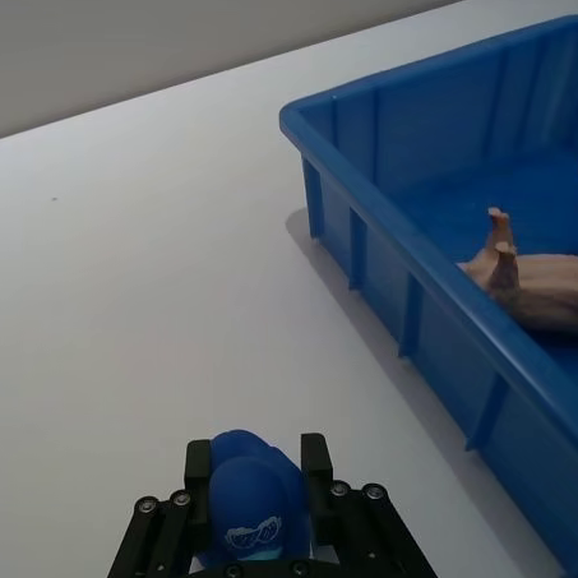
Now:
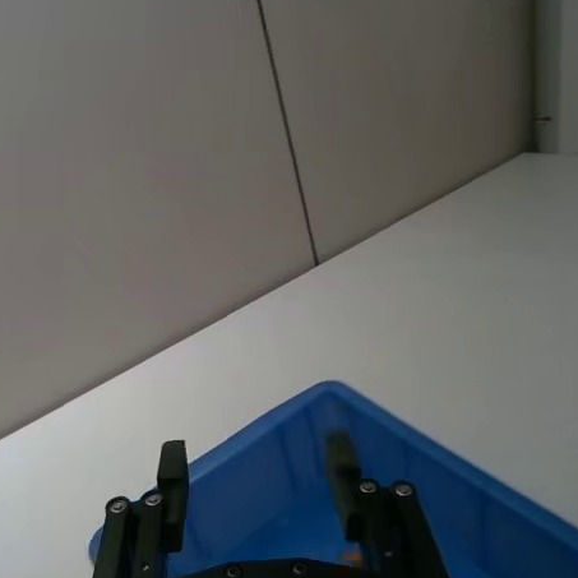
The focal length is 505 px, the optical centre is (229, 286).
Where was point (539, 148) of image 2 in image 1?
out of view
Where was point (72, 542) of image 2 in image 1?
[224, 166]
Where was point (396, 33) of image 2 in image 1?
out of view
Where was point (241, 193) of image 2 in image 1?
out of view
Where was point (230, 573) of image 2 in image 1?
on the gripper
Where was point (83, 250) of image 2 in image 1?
out of view
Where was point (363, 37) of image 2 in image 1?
out of view
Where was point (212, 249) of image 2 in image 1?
out of view
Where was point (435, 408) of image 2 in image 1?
out of view
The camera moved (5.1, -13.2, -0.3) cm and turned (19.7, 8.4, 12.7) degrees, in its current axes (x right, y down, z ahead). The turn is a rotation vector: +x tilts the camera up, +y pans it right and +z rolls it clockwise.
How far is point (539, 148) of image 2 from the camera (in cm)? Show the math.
Match in image 1: out of view, so can't triangulate
Estimated depth ≈ 76.5 cm
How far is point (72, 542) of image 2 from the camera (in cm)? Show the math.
Match in image 1: (224, 166)
Lens distortion: small
Corrected for the turn = (224, 166) rotated by (-19.7, -8.4, -12.7) degrees = (143, 353)
Disparity in y = 353 − 542 = -189 px
Pixels from centre = 353 − 286 = 67 px
Depth = (focal length × move down − pixels from centre × move ahead) ÷ disparity = (505 × (-13.2) − 67 × (-0.3)) ÷ (-189) = (-6666 − (-20.1)) ÷ (-189) = -6645.9 ÷ (-189) = 35.2 cm
